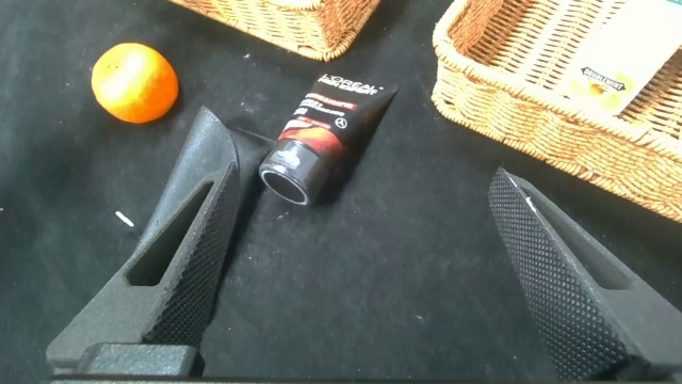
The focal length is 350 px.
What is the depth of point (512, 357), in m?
0.22
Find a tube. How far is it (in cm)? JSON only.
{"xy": [344, 102], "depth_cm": 28.3}
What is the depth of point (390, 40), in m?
0.32
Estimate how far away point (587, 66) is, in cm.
22.2
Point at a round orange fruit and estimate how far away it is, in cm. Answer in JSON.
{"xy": [133, 74], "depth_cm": 31.6}
